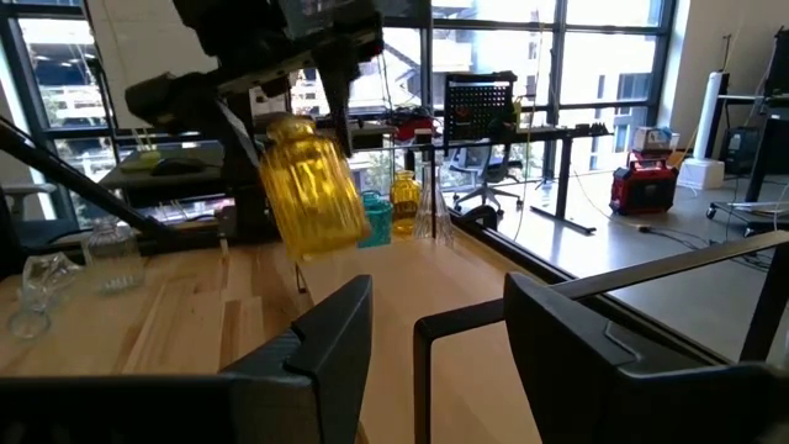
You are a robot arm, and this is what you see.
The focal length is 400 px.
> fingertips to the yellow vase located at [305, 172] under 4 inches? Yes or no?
no
